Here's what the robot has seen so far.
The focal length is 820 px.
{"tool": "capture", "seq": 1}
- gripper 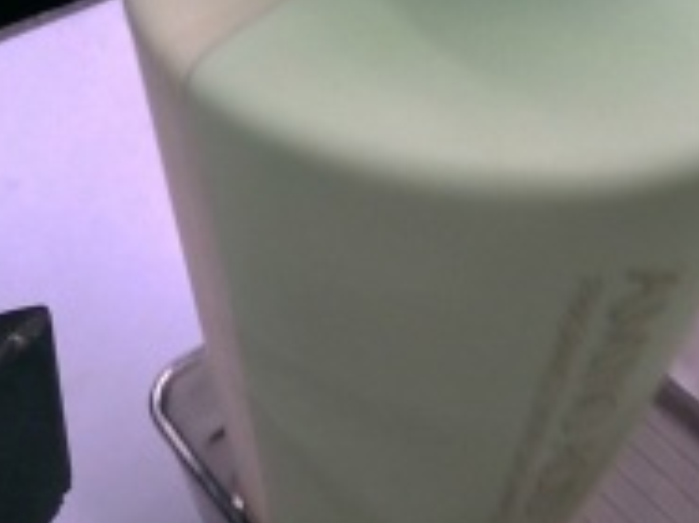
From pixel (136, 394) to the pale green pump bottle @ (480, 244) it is 21.2 cm.
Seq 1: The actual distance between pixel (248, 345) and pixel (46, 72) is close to 30.6 cm.
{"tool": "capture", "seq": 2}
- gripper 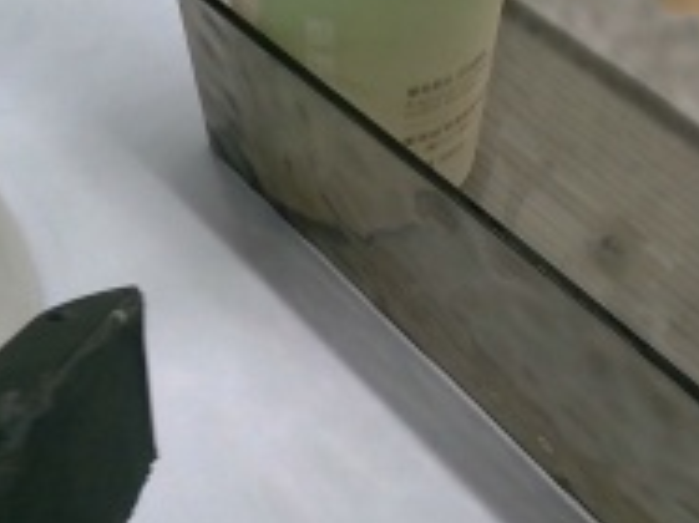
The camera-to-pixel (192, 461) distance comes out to 22.7 cm.
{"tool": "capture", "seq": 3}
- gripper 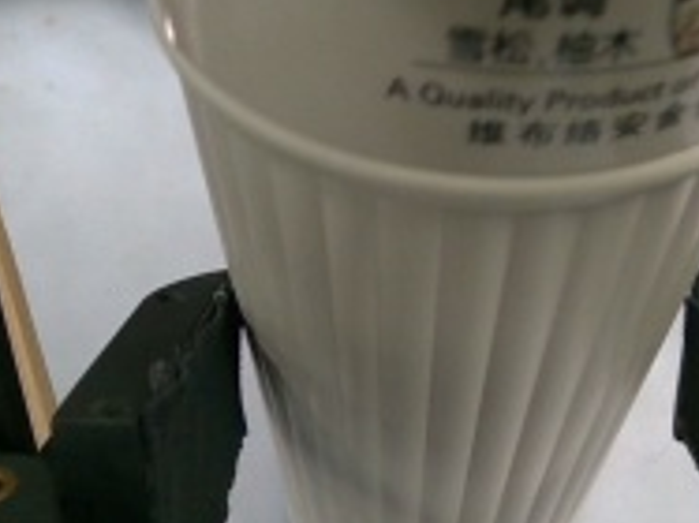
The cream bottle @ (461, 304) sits 6.4 cm from the camera.
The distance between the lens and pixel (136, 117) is 23.5 cm.
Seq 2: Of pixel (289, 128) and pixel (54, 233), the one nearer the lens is pixel (289, 128).
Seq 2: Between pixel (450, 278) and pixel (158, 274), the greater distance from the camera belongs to pixel (158, 274).
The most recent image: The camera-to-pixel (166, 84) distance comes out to 24.4 cm.
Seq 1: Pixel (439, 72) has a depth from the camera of 7.2 cm.
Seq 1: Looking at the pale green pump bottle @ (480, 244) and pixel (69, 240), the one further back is pixel (69, 240).
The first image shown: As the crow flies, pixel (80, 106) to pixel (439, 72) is 31.3 cm.
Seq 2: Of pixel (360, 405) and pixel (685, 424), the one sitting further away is pixel (360, 405).
